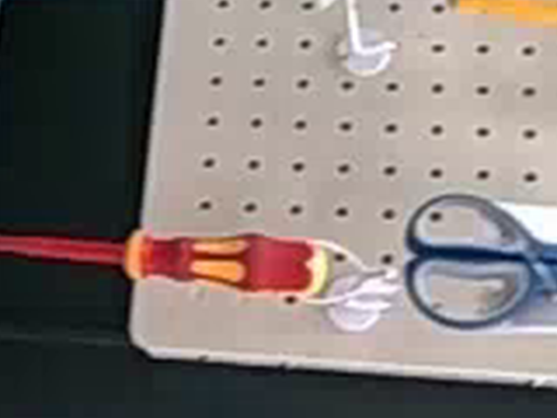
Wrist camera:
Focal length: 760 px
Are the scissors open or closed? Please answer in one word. Closed
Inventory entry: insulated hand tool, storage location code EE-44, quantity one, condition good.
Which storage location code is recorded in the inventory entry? EE-44
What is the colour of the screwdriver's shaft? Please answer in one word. Red
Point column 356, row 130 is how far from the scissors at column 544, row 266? 161 mm
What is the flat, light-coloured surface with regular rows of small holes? A pegboard
